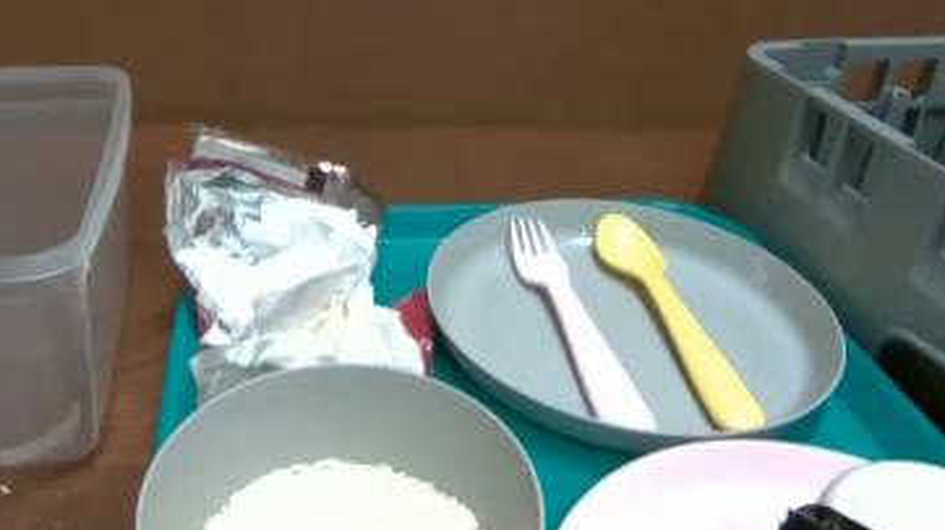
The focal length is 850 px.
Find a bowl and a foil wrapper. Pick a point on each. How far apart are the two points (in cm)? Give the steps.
Bowl: at (351, 413), depth ≈ 30.3 cm
Foil wrapper: at (275, 218), depth ≈ 38.8 cm
Gap across the image ≈ 8.1 cm
Depth gap = 38.8 - 30.3 = 8.5 cm
Distance = √(gap across the image² + depth gap²) = √(8.1² + 8.5²) = 11.7 cm
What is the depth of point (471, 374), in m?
0.36
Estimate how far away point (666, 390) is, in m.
0.37
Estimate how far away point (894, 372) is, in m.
0.37
